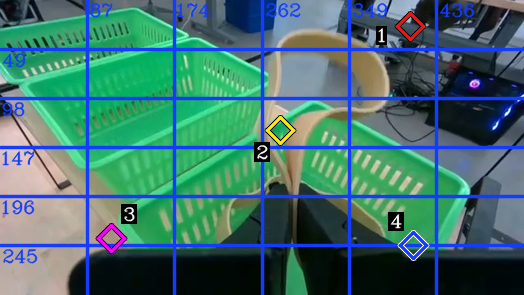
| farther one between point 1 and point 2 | Point 1 |
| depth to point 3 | 31.7 cm |
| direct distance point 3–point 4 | 31.9 cm |
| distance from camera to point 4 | 16.5 cm |
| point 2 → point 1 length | 229.5 cm |
